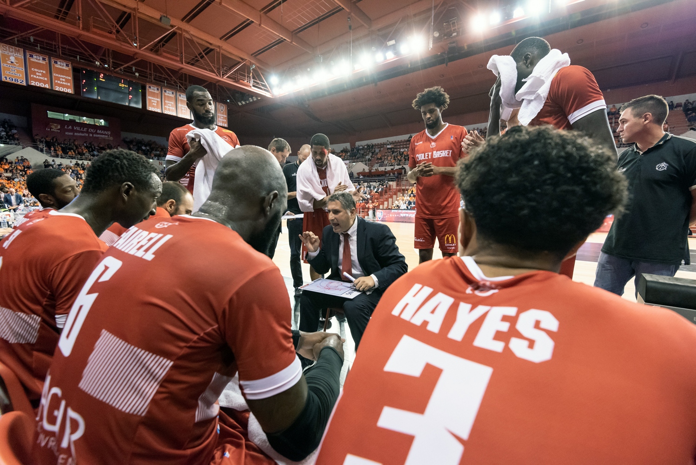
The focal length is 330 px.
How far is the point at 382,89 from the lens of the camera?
14125 millimetres

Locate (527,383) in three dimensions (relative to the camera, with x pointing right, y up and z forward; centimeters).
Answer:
(27, -23, 50)

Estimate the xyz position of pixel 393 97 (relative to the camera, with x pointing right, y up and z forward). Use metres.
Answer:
(2.03, 5.95, 14.55)

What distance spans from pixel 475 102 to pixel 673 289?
15.8 meters

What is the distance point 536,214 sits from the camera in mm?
665

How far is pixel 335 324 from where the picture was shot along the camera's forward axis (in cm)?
313

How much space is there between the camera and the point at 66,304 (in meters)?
1.17

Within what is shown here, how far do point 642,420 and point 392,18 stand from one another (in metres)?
11.8

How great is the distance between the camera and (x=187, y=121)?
1653 cm

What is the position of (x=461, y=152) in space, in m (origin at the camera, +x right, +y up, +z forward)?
(1.13, 0.79, 3.26)

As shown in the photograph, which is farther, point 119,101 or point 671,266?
point 119,101

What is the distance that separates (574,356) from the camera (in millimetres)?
500

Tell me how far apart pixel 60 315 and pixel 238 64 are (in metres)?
14.1

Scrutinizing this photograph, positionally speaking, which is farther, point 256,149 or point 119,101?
point 119,101

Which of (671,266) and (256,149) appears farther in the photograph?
(671,266)

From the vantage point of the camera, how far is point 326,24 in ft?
34.3

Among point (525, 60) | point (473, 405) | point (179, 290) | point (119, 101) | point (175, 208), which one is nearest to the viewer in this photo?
point (473, 405)

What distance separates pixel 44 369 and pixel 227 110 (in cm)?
1931

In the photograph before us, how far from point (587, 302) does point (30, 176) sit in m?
3.48

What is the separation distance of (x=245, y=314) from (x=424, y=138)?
3.13 m

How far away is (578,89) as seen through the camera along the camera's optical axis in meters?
1.65

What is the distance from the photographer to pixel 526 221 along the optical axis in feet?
2.20

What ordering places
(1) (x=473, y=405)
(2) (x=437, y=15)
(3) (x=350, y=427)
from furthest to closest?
1. (2) (x=437, y=15)
2. (3) (x=350, y=427)
3. (1) (x=473, y=405)
